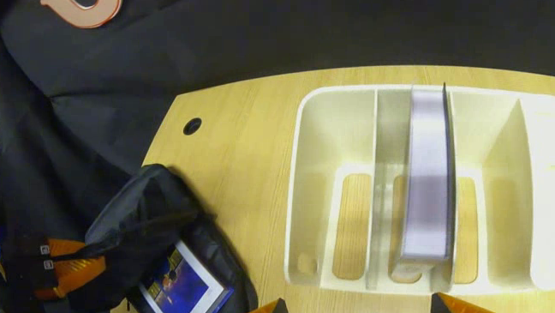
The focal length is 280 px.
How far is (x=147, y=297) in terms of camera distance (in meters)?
0.43

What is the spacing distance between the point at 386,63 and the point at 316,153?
32.4 cm

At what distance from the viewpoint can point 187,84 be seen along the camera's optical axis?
70.3cm

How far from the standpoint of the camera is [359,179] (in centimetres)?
40.8

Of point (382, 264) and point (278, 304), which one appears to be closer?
point (278, 304)

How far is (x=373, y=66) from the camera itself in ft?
1.83

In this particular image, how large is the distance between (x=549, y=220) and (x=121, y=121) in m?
1.12

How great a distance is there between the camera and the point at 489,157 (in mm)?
304

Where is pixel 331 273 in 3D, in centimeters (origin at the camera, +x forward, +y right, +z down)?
(35.0, 7.1, 18.7)

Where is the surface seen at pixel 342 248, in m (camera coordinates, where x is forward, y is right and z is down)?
(0.363, 0.088, 0.147)

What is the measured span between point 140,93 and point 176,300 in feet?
2.14

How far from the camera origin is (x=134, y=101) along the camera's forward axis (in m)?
0.80

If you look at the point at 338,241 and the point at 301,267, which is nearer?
the point at 301,267

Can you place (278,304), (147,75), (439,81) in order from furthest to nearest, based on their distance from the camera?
(147,75), (439,81), (278,304)

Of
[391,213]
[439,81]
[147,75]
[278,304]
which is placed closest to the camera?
[278,304]

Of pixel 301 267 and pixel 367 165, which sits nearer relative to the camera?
pixel 301 267

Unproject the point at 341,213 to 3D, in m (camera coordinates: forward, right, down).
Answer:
(0.391, 0.093, 0.095)

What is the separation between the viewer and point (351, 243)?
360mm

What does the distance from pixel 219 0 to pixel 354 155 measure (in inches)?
15.18

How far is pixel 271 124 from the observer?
0.57 m

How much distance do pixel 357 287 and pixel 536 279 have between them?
241 millimetres

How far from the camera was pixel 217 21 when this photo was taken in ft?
1.51

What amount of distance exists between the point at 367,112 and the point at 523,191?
20.4 centimetres
